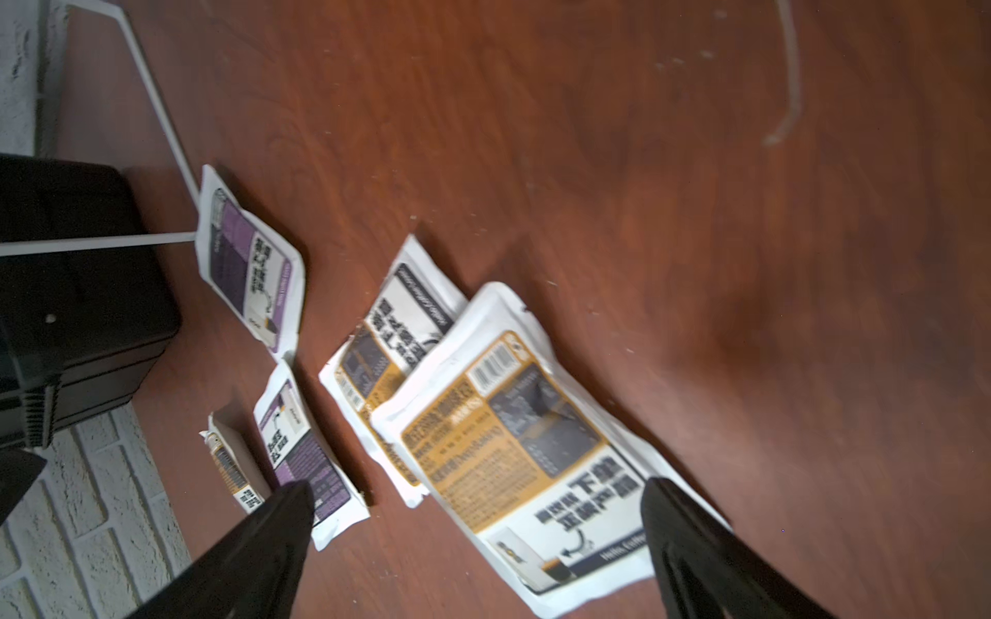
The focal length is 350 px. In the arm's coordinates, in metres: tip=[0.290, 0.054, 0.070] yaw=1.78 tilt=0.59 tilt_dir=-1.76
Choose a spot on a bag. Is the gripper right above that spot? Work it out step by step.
Bag: at (534, 469)
Going straight down, the gripper lands at: (544, 418)
Error right in the image: about -0.003 m
Error up in the image: about -0.023 m
Image right, in the arm's axes = (cos(yaw), sin(yaw)) = (cos(1.78), sin(1.78)) = (-0.208, 0.978)
Image up, in the arm's axes = (-sin(yaw), cos(yaw)) = (-0.978, -0.208)
Move = error right * image right + error up * image up = -0.003 * (-0.208, 0.978) + (-0.023) * (-0.978, -0.208) = (0.023, 0.002) m
Target = tip + move = (0.290, 0.054) + (0.023, 0.002) = (0.313, 0.056) m
Distance to move = sqrt(0.023^2 + 0.002^2) = 0.023 m
Lined up (within 0.02 m)? 0.023 >= 0.02, so no
